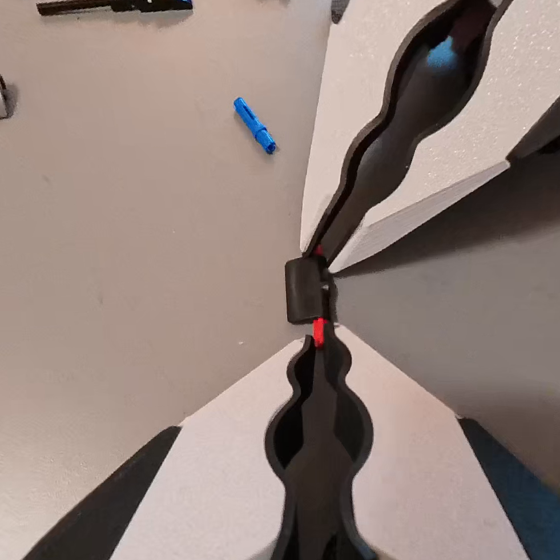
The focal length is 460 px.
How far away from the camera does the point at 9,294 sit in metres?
0.162

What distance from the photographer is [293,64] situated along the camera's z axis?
21.7 centimetres

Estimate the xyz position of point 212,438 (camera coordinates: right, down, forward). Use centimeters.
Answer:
(-1.3, 3.2, 8.7)

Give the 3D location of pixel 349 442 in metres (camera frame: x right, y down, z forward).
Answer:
(0.016, 0.038, 0.099)

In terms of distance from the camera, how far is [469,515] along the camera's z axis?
6.5 cm

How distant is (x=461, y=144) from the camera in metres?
0.137

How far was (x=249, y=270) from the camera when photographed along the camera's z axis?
172 mm

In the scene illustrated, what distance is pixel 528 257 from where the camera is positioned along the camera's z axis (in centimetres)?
18.1

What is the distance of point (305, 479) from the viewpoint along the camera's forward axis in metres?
0.138

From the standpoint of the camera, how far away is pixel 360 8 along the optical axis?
0.461 feet

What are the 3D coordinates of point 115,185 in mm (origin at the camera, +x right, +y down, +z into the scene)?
(-58, -30, 184)

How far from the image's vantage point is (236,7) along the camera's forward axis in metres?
0.229
